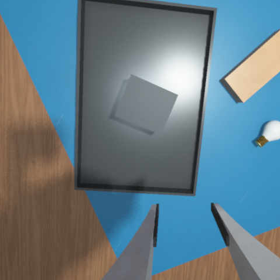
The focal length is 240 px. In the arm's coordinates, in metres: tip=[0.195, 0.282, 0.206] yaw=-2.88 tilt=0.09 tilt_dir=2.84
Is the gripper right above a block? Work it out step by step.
Block: pixel (146, 104)
Going straight down, the gripper lands at: (162, 141)
Gap right in the image ≈ -0.023 m
Gap up in the image ≈ 0.059 m
Image right, in the arm's axes = (cos(yaw), sin(yaw)) = (cos(-2.88), sin(-2.88)) = (-0.966, -0.259)
Image up, in the arm's axes = (-sin(yaw), cos(yaw)) = (0.259, -0.966)
Move = gap right × image right + gap up × image up = -0.023 × (-0.966, -0.259) + 0.059 × (0.259, -0.966) = (0.037, -0.051) m
New position = tip + move = (0.195, 0.282) + (0.037, -0.051) = (0.232, 0.231) m
Distance to move = √(0.037² + (-0.051)²) = 0.063 m
Lined up (within 0.02 m)? 0.063 ≥ 0.02, so no
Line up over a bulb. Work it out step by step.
Bulb: pixel (271, 132)
Going straight down, the gripper lands at: (162, 141)
Gap right in the image ≈ 0.158 m
Gap up in the image ≈ 0.011 m
Image right, in the arm's axes = (cos(yaw), sin(yaw)) = (cos(-2.88), sin(-2.88)) = (-0.966, -0.259)
Image up, in the arm's axes = (-sin(yaw), cos(yaw)) = (0.259, -0.966)
Move = gap right × image right + gap up × image up = 0.158 × (-0.966, -0.259) + 0.011 × (0.259, -0.966) = (-0.150, -0.052) m
New position = tip + move = (0.195, 0.282) + (-0.150, -0.052) = (0.045, 0.230) m
Distance to move = √((-0.150)² + (-0.052)²) = 0.159 m
Lined up before the move (within 0.02 m)? 0.159 ≥ 0.02, so no
